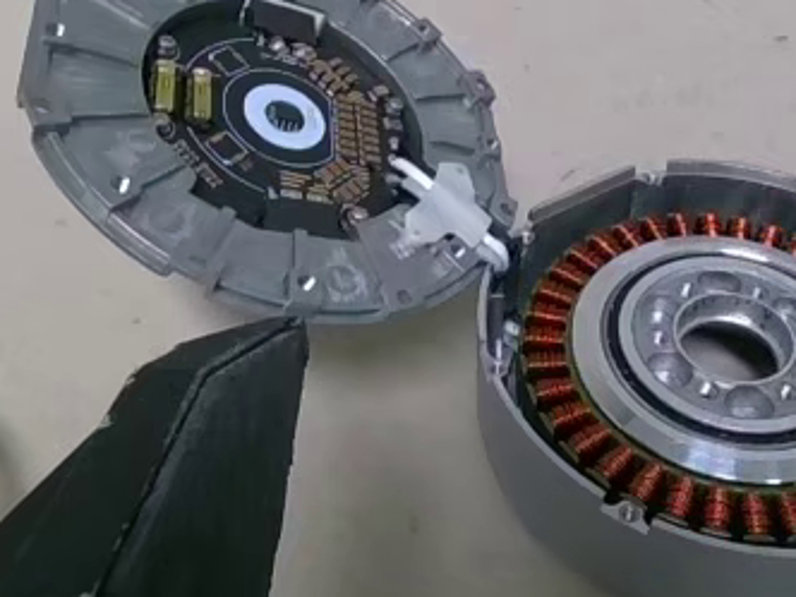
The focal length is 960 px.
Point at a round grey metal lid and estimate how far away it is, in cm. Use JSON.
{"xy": [260, 125], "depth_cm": 16.3}
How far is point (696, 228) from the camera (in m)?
0.188
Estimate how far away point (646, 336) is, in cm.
16.1
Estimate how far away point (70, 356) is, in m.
0.171
